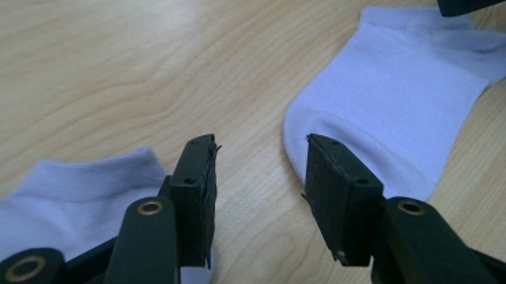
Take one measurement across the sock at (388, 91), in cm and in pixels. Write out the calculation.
Actual size ≈ 8.1 cm
Opposite edges: (336, 57), (456, 136)
Apparent size = √((456 − 336)² + (136 − 57)²) = 144 px
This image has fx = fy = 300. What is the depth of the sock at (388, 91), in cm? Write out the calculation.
Distance from the camera = focal length × actual size / apparent size = 300 × 8.1 / 144 = 16.9 cm
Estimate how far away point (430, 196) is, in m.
0.146
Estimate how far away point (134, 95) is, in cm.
17.1
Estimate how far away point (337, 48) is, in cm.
19.8
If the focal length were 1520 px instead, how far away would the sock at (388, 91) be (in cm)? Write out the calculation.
Distance from the camera = focal length × actual size / apparent size = 1520 × 8.1 / 144 = 85.5 cm
